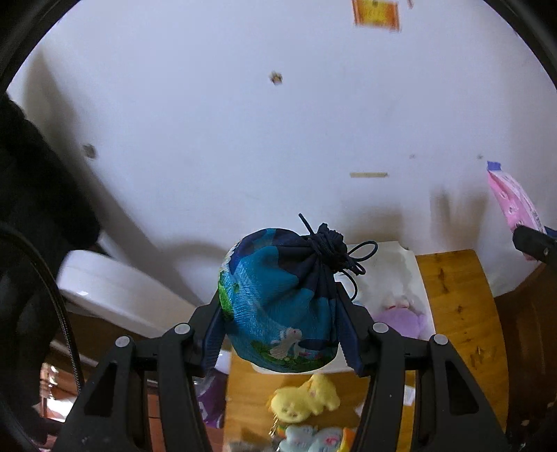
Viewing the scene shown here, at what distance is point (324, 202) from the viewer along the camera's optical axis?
0.35 metres

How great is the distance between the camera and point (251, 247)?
0.10 meters

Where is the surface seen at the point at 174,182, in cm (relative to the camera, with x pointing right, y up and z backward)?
(-17.8, 8.7, -33.5)

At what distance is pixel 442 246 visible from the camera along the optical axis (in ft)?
1.34

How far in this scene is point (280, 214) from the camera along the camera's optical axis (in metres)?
0.38

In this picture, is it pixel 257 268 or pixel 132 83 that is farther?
pixel 132 83

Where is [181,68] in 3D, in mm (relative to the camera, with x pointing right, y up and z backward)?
(-121, 208, -190)

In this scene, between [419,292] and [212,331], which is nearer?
[212,331]

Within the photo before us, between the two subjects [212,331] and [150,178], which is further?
[150,178]

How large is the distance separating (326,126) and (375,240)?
25.9 cm

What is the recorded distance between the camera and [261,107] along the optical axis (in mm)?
238

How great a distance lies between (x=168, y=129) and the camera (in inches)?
10.26

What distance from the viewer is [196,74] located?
19.9cm

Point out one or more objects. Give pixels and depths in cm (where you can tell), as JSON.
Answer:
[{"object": "white curved appliance", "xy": [111, 292], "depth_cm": 20.5}, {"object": "white bin", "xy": [400, 272], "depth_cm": 38.6}, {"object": "tissue pack", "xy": [511, 202]}, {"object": "pastel plush", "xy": [314, 439]}, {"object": "yellow plush", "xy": [305, 400], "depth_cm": 25.8}, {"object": "blue drawstring pouch", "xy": [281, 303], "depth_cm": 8.9}]

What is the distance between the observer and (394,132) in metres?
0.24

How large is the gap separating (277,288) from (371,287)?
1.260 ft

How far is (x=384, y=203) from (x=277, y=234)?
29.8 cm

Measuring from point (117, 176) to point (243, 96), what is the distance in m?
0.29
